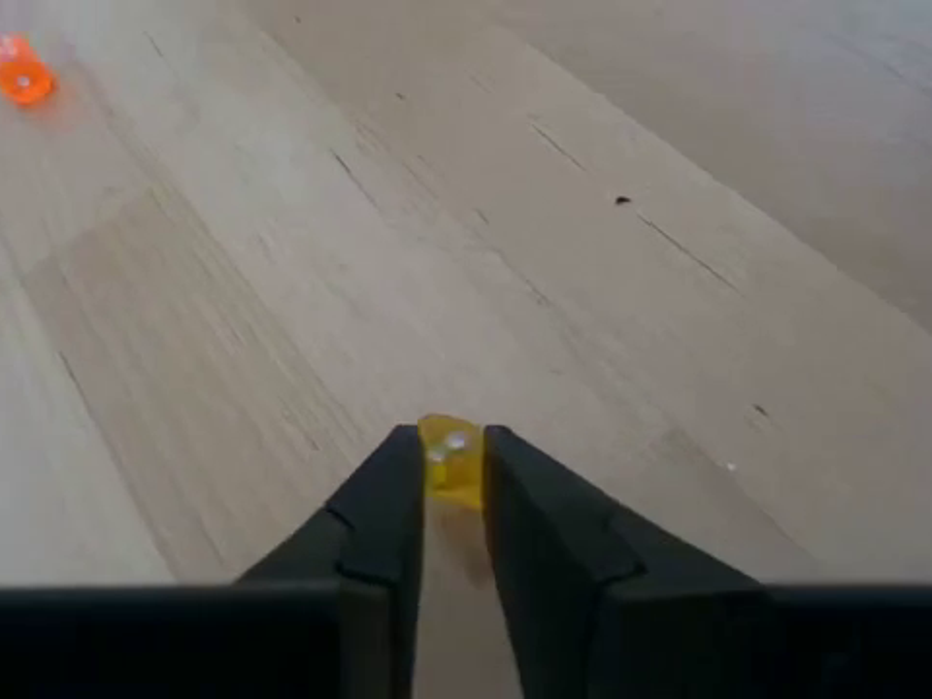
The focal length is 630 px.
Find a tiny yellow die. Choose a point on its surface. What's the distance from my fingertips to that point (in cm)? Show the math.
Where the fingertips would meet: at (460, 451), depth: about 10.9 cm
Tiny yellow die: at (447, 451), depth: about 11.4 cm
Ahead = object depth - fingertip depth = 11.4 - 10.9 = 0.5 cm
Right of the fingertips: about -0.2 cm
Down from the fingertips: about 0.1 cm
Total distance = sqrt(ahead^2 + right^2 + down^2) = sqrt(0.5^2 + (-0.2)^2 + 0.1^2) = 0.5 cm
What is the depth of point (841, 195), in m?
0.129
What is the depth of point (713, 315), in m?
0.124
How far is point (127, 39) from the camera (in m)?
0.193
